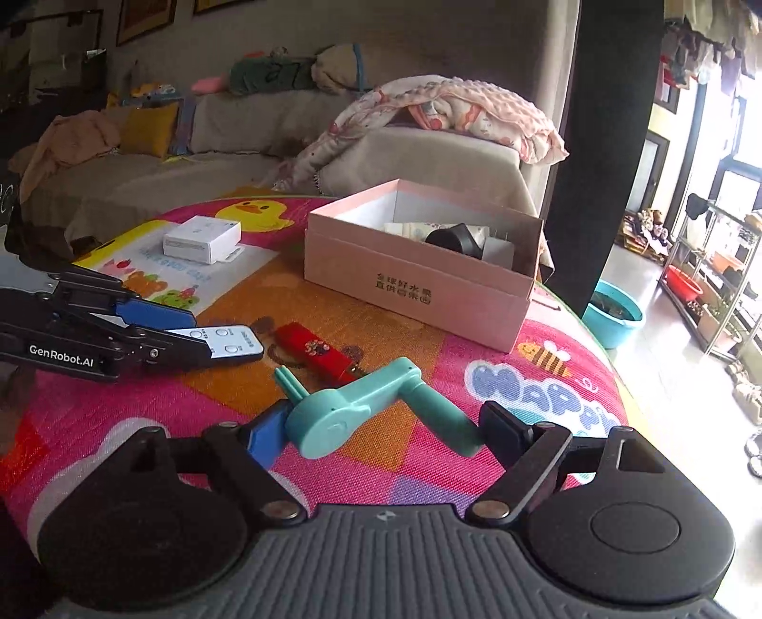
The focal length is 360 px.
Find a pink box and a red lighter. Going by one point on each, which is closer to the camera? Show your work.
Pink box: pixel (475, 299), depth ≈ 26.6 cm
Red lighter: pixel (332, 364), depth ≈ 22.8 cm
Compare the depths: 22.8 < 26.6
Closer to the camera: red lighter
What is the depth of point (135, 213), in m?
0.77
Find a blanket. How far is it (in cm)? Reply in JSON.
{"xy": [482, 110], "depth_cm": 49.3}
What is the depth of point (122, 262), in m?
0.32
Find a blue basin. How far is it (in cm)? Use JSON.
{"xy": [612, 332], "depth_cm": 120.0}
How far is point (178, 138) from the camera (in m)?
1.27
